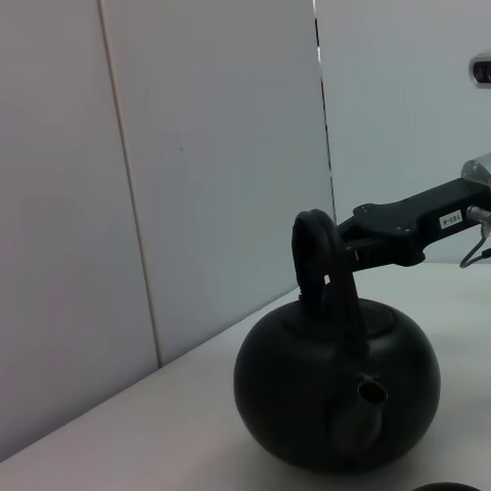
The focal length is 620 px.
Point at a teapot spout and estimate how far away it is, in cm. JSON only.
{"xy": [355, 429], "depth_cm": 34.7}
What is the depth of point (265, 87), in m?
0.764
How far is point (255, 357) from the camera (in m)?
0.373
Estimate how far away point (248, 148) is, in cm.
73.6
